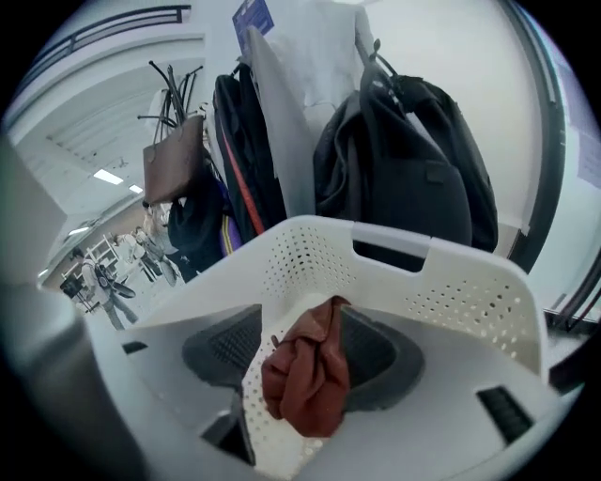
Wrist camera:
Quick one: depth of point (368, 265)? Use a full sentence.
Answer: The range from the camera to point (368, 265) is 13.9 centimeters.
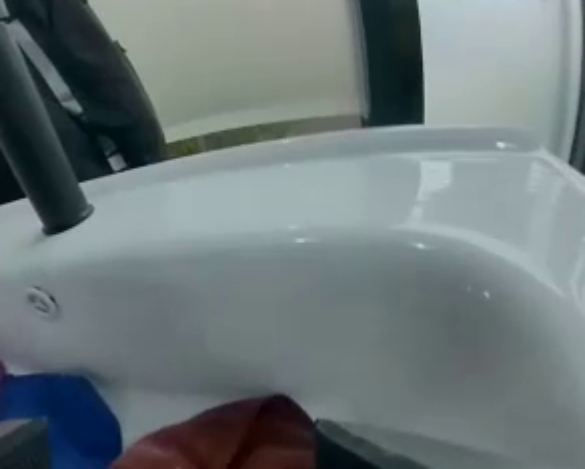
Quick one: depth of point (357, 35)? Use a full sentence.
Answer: The range from the camera to point (357, 35) is 82.2 centimeters.
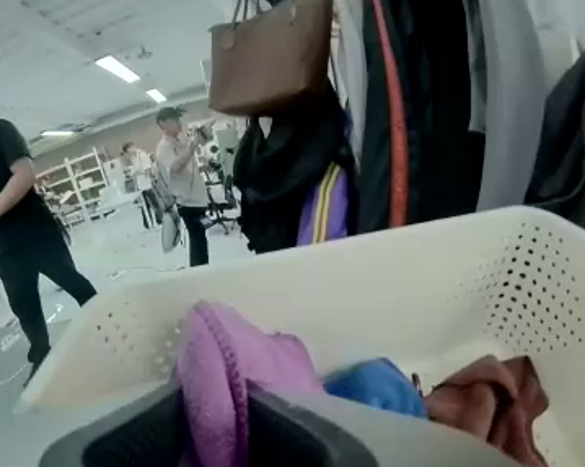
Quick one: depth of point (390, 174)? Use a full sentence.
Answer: The range from the camera to point (390, 174) is 47.4 centimeters.
